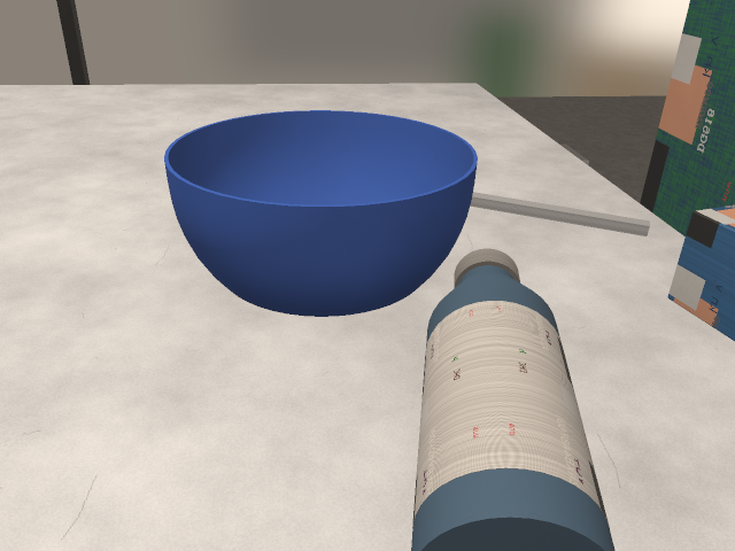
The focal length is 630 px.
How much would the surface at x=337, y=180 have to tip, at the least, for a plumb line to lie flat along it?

~22°.

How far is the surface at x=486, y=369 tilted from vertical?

~75°.

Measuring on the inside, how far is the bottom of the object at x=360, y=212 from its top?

~63 mm.

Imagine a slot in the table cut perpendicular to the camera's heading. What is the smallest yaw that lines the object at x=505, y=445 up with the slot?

~83°.

